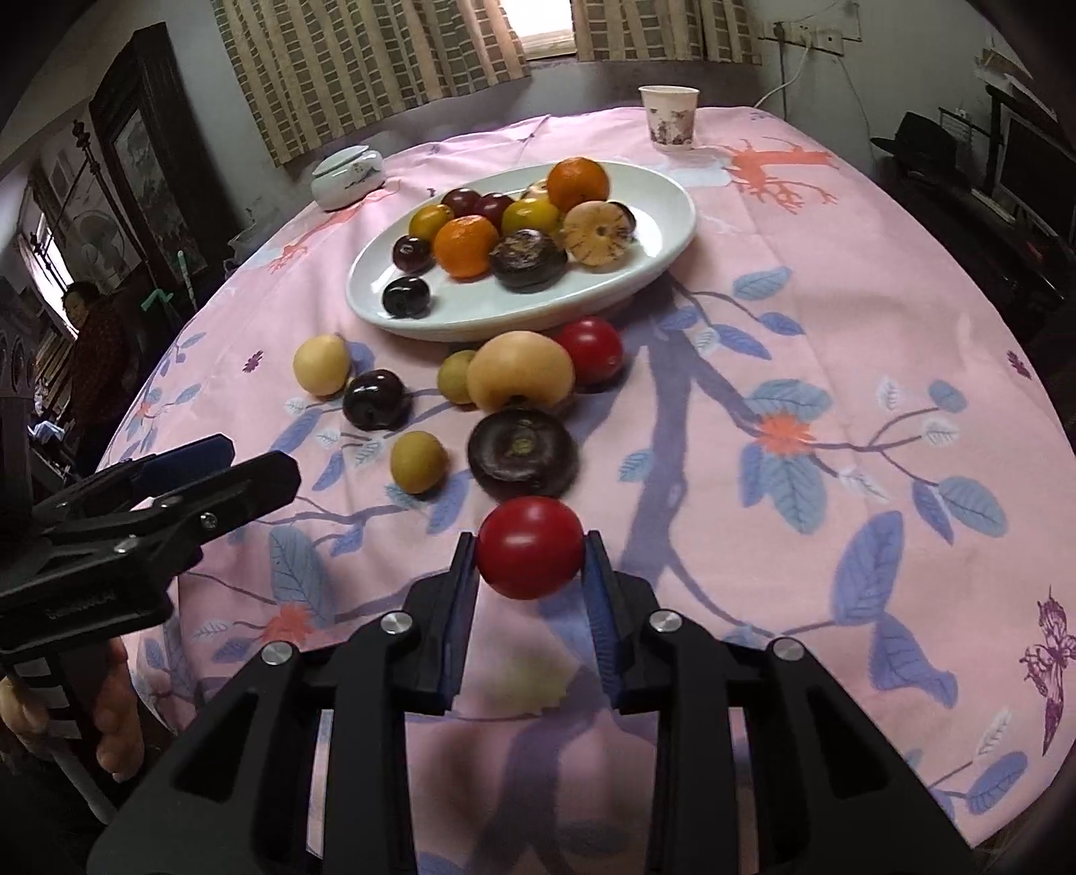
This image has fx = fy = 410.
In camera coordinates, the tan speckled fruit at <323, 359> has a depth of 8.8 inches.
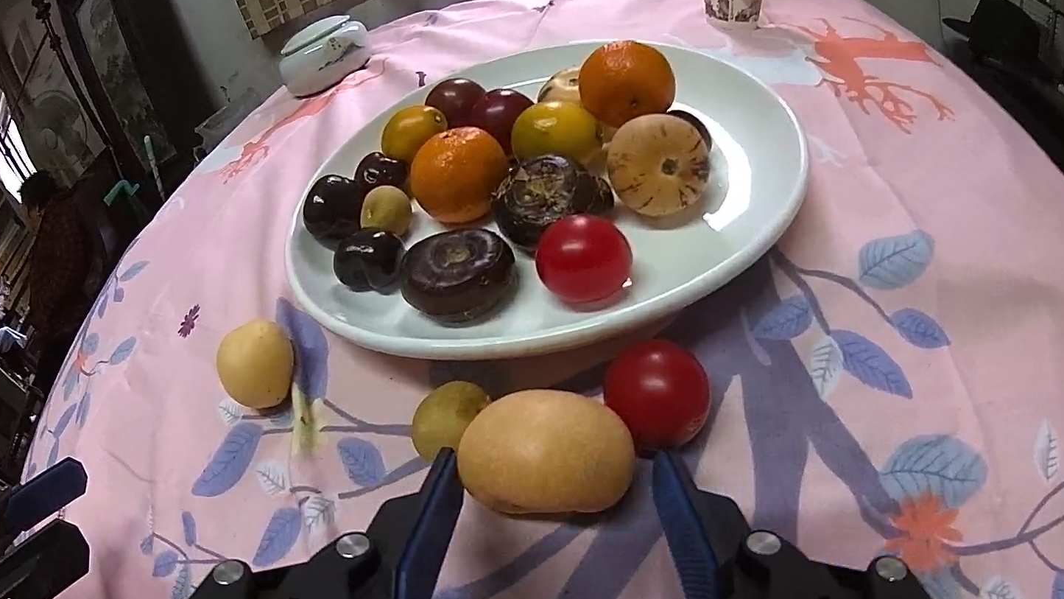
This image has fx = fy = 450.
In camera coordinates, the red tomato at <658, 388> has a depth of 4.6 inches.
